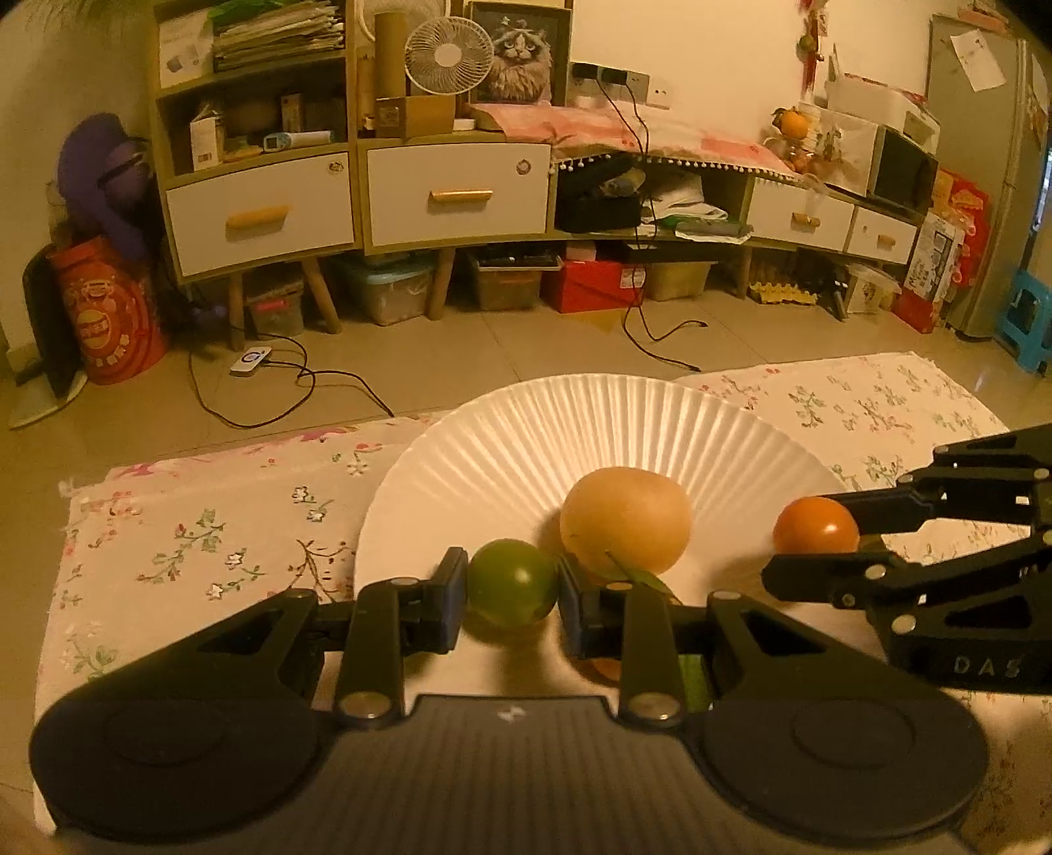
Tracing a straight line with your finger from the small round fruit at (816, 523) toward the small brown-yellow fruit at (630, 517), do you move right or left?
left
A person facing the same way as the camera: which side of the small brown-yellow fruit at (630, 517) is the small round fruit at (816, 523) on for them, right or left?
right
